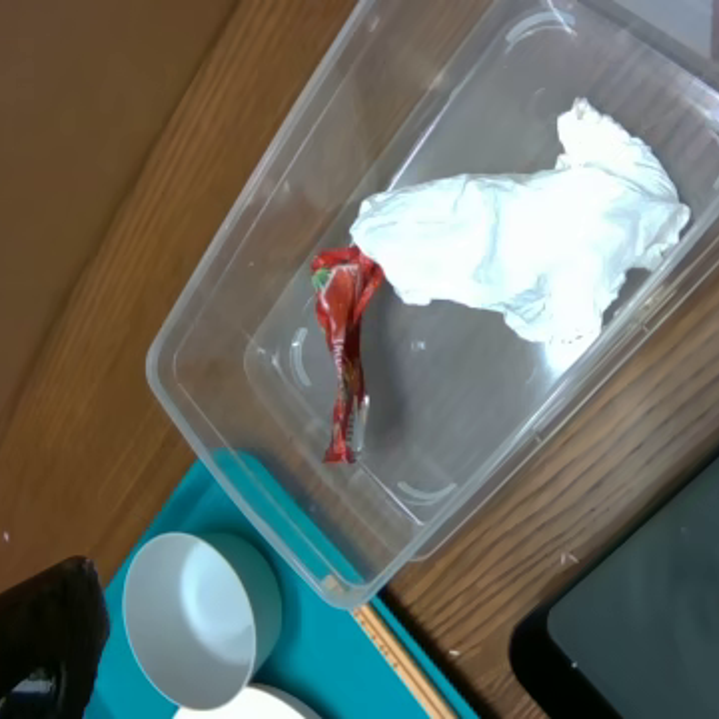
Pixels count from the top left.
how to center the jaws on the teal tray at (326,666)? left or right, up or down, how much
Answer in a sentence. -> The move is 60 mm to the left and 307 mm down.
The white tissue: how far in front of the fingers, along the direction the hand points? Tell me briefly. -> The white tissue: 259 mm.
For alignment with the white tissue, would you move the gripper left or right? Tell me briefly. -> Confirmed: right.
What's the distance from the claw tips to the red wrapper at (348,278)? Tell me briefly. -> It's 315 mm.
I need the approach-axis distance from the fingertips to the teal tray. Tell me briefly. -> 244 mm forward.
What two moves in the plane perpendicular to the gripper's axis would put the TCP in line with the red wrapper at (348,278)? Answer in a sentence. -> Move the gripper 41 mm to the left and 50 mm down.
